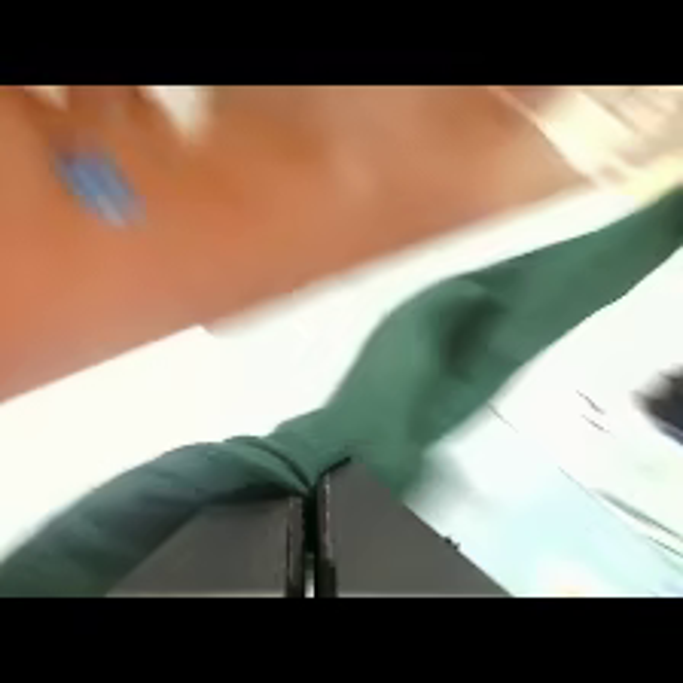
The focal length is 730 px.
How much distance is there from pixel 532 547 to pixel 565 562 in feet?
0.15

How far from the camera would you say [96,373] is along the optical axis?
0.87m

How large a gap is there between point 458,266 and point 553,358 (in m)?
0.25

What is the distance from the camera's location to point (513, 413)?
1.09 m

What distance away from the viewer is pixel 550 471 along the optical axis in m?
1.02

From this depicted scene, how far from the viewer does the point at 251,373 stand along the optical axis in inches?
37.60

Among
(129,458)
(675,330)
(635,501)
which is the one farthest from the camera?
(675,330)

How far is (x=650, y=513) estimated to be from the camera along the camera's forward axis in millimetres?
1002

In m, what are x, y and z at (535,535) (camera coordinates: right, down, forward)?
(0.271, 0.228, 0.916)

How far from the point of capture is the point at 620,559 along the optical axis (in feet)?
3.05

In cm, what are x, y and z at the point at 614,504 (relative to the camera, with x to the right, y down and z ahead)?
(40.6, 20.8, 100.5)

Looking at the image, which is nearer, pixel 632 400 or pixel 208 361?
pixel 208 361

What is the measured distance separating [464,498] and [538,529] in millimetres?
101

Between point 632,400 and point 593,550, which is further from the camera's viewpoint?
point 632,400

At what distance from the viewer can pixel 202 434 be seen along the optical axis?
0.85m

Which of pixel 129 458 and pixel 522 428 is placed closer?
pixel 129 458

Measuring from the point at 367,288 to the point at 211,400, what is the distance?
0.41 m

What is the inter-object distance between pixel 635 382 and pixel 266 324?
26.26 inches

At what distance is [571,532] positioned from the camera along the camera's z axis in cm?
94.0

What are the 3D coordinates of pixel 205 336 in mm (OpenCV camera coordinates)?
(-151, -22, 982)

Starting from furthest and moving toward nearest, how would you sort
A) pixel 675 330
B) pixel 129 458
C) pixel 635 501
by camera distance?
1. pixel 675 330
2. pixel 635 501
3. pixel 129 458

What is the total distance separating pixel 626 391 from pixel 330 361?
54.8 cm

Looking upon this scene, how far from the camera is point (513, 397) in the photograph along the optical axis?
1.12 m
